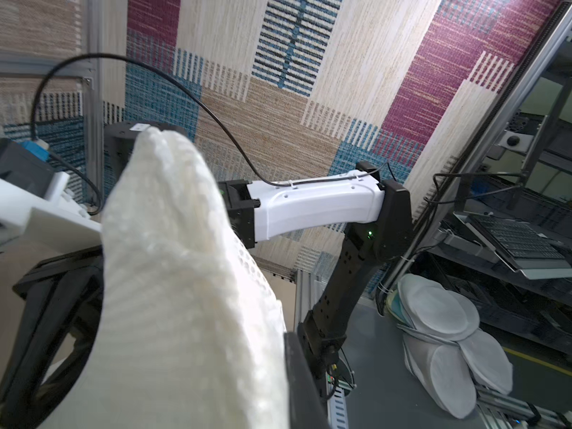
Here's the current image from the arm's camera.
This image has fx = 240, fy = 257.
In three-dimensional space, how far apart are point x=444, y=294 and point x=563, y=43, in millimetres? 654 millimetres
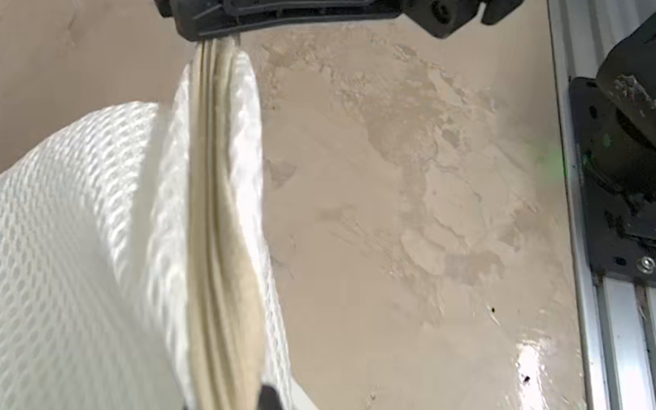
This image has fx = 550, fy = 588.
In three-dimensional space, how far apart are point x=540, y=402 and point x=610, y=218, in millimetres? 160 millimetres
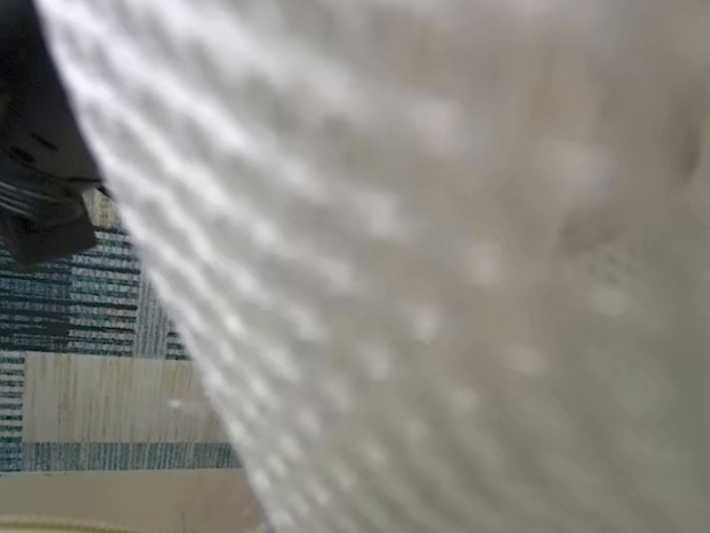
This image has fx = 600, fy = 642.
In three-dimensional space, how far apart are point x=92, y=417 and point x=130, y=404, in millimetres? 45 millimetres
